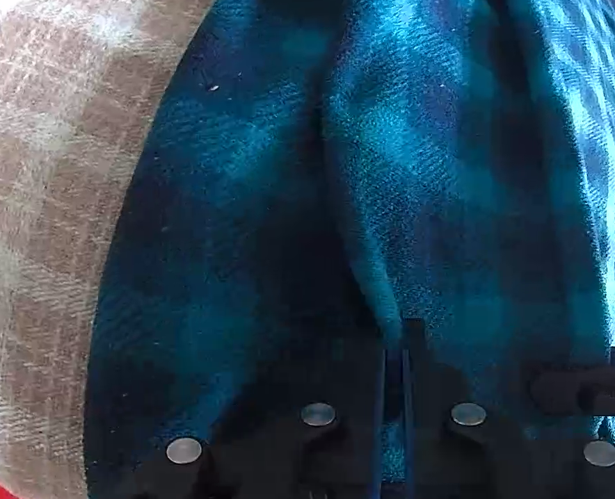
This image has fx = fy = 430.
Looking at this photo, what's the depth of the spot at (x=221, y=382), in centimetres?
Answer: 10.4 centimeters
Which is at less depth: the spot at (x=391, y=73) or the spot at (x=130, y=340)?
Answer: The spot at (x=130, y=340)
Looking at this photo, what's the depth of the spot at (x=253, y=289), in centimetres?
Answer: 11.3 centimeters
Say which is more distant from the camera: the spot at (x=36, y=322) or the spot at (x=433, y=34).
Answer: The spot at (x=433, y=34)
